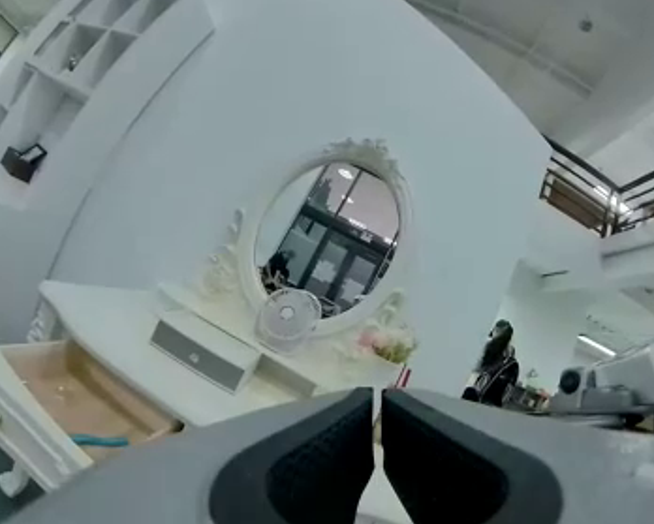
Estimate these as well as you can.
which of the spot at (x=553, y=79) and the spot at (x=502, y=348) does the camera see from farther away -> The spot at (x=553, y=79)
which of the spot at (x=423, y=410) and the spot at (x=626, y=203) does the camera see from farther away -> The spot at (x=626, y=203)
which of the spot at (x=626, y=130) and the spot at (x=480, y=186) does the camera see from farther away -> The spot at (x=626, y=130)
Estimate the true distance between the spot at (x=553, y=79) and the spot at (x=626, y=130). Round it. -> 164 centimeters
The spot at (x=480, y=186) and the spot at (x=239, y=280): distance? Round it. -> 91 centimeters
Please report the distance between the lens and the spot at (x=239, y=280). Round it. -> 92 centimeters
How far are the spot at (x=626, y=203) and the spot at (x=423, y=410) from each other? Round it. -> 437 centimeters
